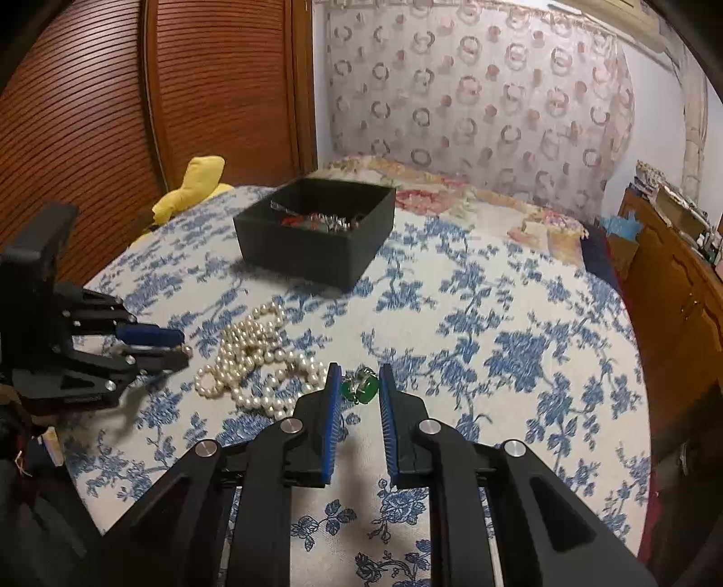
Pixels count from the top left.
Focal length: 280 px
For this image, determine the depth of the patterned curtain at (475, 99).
1390 mm

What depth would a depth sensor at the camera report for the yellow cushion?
571 mm

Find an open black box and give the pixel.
(312, 257)

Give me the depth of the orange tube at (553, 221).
I don't see an orange tube.

